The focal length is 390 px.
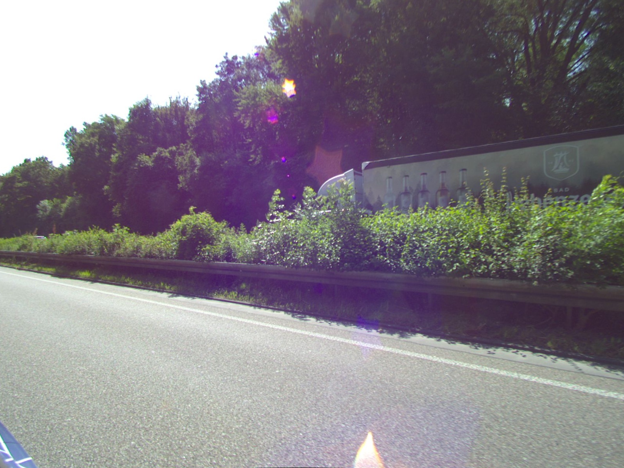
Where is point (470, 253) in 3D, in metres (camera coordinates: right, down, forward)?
(2.48, 0.29, 6.20)

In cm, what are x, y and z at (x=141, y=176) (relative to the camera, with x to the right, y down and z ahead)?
(-1819, -600, 4100)

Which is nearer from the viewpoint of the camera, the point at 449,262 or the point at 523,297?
the point at 523,297

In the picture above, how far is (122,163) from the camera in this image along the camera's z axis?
1799 inches

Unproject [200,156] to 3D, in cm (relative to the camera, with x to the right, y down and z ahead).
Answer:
(-1075, -720, 3705)

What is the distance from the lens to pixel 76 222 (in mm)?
60662

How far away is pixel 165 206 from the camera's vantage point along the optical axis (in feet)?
137

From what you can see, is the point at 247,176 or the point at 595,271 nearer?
the point at 595,271

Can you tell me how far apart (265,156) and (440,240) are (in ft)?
82.7

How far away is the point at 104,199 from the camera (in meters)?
53.6

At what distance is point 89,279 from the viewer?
44.7 feet

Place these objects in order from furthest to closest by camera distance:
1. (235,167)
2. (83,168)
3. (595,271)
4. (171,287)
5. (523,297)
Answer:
(83,168)
(235,167)
(171,287)
(523,297)
(595,271)

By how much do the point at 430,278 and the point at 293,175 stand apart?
2495 cm

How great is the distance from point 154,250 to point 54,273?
7.30 m

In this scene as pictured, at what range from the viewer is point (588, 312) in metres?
5.20

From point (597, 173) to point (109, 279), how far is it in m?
15.2

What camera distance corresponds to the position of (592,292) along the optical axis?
5076 mm

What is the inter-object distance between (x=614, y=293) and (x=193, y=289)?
864cm

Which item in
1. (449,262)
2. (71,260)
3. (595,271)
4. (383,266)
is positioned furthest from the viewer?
(71,260)

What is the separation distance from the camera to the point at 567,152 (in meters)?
11.4

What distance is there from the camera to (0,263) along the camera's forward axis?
2247 centimetres

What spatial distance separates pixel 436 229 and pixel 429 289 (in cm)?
143
